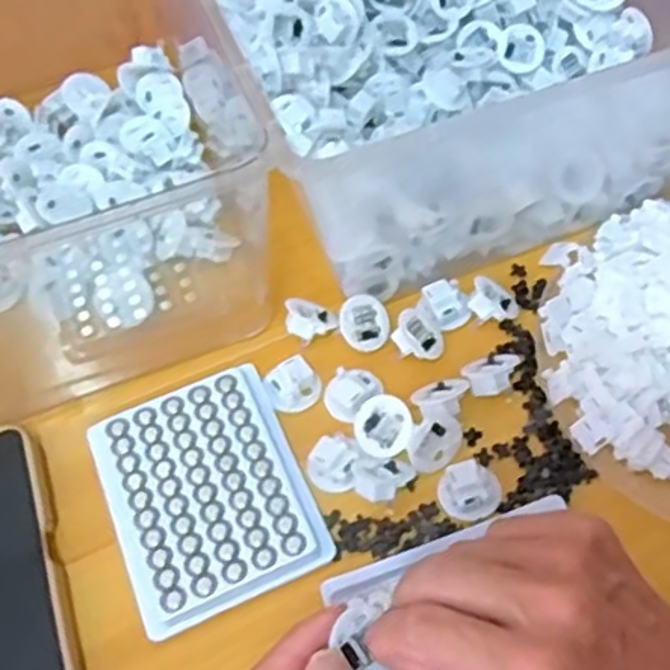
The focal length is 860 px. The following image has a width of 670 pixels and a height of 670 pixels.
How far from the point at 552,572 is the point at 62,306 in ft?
1.084

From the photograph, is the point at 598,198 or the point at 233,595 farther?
the point at 598,198

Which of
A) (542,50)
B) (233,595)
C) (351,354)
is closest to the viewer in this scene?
(233,595)

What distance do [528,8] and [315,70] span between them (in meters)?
0.151

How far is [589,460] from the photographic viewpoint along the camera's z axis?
0.441 metres

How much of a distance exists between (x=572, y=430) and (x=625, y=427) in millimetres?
28

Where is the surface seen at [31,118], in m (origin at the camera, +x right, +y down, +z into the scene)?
(-0.198, -0.143, 0.598)

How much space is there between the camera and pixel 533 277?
1.683ft

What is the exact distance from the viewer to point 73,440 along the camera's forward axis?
48.5cm

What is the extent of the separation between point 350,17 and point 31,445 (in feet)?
1.035

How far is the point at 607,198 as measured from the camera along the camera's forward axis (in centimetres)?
51.4

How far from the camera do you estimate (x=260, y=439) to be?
1.517ft

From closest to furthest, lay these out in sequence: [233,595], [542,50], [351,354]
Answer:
1. [233,595]
2. [351,354]
3. [542,50]

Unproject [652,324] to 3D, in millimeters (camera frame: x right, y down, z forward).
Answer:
(173, -6, 453)

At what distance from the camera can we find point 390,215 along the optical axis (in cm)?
46.9

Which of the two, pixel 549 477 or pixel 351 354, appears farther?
pixel 351 354

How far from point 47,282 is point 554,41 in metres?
0.361

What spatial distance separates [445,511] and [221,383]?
0.467 feet

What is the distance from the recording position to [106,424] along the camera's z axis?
1.558 ft

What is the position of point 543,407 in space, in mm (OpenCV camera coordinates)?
(115, 40, 464)

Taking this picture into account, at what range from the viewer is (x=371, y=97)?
547mm

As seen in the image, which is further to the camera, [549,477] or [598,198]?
[598,198]

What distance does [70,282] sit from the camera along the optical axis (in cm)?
51.1
